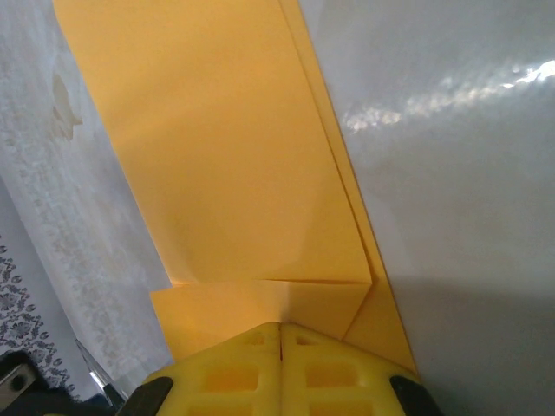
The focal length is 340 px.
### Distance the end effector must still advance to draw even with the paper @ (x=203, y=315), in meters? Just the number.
0.029

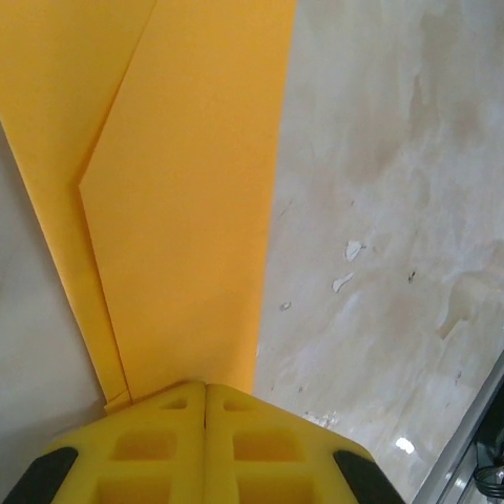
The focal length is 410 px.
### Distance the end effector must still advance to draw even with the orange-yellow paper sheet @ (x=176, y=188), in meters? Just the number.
0.009

